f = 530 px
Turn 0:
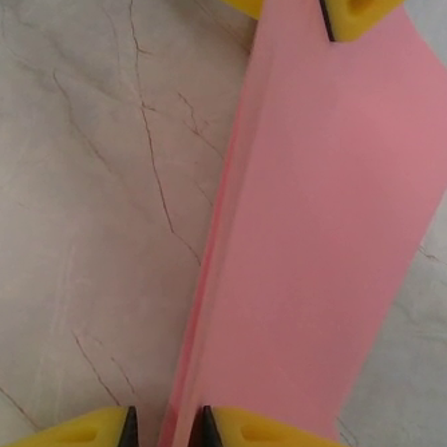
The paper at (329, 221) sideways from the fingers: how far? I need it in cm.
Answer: 4.0cm right
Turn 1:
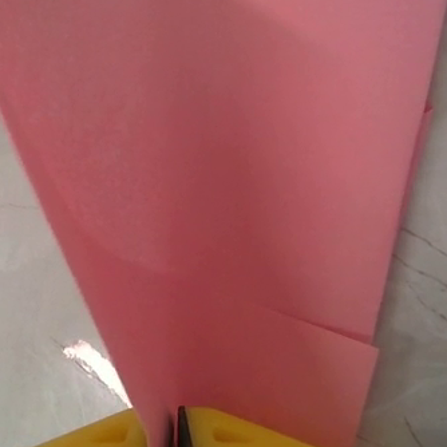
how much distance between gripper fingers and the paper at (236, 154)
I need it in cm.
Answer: 5.1cm
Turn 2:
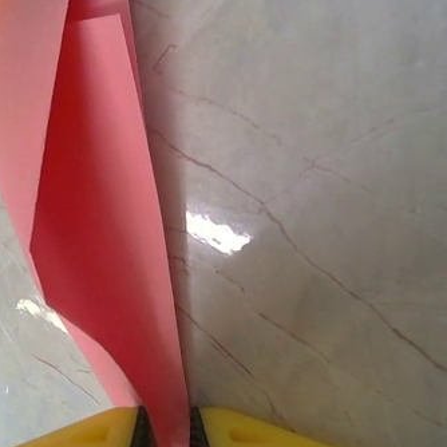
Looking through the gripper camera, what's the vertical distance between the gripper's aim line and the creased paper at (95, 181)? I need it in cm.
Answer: 4.2cm up
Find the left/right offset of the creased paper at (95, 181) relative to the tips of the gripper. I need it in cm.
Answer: 1.3cm left
